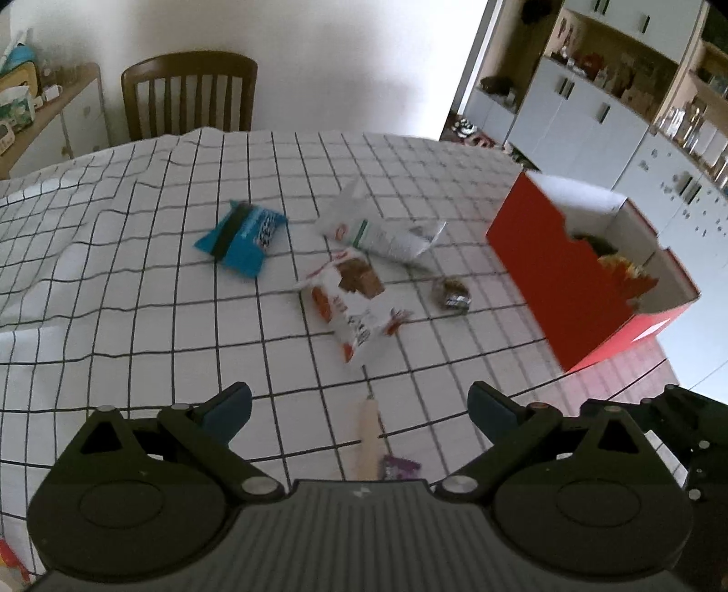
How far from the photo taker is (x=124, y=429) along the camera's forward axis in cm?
6.8

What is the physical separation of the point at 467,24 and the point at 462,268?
1153 millimetres

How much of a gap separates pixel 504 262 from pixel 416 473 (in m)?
0.283

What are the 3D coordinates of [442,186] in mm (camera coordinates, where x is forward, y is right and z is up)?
(485, 124, 177)

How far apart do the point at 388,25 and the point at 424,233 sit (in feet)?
3.316

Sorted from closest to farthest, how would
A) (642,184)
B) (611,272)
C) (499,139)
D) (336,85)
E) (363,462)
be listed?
(363,462), (611,272), (336,85), (642,184), (499,139)

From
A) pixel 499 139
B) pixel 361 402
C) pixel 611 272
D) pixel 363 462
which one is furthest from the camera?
pixel 499 139

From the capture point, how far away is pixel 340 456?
23.2cm

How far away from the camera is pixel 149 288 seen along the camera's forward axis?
0.922 feet

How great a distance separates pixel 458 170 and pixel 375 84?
2.546 feet

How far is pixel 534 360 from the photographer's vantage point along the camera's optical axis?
32.2 cm

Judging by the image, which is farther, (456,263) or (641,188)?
(641,188)

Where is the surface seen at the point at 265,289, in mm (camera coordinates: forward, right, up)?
(309, -88, 13)

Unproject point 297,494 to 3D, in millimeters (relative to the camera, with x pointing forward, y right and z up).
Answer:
(56, -12, -36)

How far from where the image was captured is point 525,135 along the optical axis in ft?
7.163

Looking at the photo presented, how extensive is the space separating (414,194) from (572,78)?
7.448ft

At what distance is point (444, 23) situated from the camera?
88.8cm

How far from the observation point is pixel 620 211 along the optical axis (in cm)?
44.8

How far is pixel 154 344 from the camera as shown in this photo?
0.823 feet

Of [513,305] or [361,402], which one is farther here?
[513,305]

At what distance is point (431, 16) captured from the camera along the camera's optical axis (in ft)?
2.808

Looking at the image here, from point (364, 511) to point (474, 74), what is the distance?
335.5 centimetres

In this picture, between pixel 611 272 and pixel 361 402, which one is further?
pixel 611 272
